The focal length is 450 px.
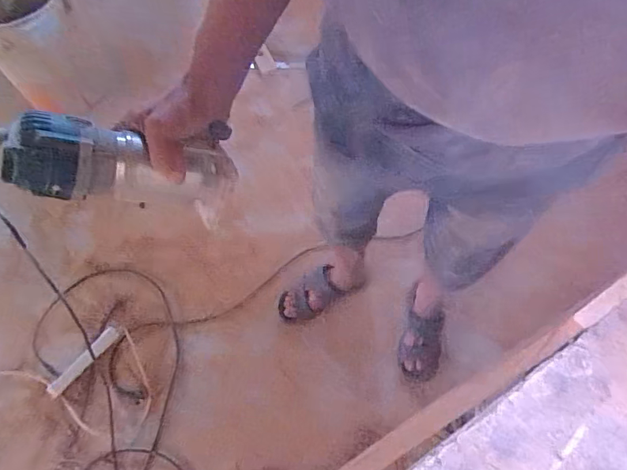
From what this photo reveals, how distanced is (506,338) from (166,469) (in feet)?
3.174

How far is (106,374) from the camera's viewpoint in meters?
1.127

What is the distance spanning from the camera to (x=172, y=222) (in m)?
1.325

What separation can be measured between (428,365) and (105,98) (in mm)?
1302

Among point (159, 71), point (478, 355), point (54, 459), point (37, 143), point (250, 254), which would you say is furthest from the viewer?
point (159, 71)

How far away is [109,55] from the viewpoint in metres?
1.602

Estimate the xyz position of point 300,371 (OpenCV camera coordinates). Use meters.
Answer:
(-0.036, 0.375, 1.237)

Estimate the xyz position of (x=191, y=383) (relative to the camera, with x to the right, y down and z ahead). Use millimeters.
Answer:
(-316, 384, 1169)

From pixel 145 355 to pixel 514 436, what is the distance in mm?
925

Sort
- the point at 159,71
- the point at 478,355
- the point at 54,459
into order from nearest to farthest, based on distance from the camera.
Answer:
the point at 54,459 → the point at 478,355 → the point at 159,71

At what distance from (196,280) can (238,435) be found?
43.7 cm

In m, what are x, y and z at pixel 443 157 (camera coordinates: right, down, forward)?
(0.161, -0.096, 0.553)

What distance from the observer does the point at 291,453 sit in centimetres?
112.3

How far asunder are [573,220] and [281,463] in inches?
44.17

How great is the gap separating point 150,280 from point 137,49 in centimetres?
102.4

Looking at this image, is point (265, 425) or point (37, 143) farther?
point (265, 425)

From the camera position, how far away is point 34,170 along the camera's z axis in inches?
15.88

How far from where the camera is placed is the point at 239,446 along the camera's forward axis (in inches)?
44.03

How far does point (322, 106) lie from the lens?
0.614 meters

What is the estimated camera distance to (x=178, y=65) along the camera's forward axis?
1.907m

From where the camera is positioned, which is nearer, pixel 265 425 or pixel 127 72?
pixel 265 425

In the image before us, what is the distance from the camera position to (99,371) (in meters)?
1.129

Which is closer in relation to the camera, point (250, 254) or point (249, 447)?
point (249, 447)
